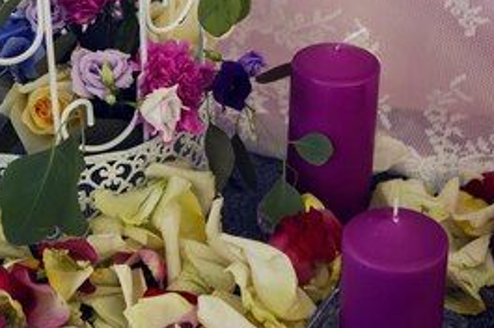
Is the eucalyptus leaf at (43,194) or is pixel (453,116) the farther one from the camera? pixel (453,116)
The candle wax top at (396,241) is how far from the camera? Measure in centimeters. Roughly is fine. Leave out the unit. 107
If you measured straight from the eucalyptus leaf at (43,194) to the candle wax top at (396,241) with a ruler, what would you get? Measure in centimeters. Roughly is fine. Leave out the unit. 22
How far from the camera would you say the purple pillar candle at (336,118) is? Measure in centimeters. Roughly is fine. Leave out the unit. 122
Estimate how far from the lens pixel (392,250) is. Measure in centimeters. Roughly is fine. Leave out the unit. 107
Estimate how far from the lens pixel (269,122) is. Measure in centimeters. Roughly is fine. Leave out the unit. 139
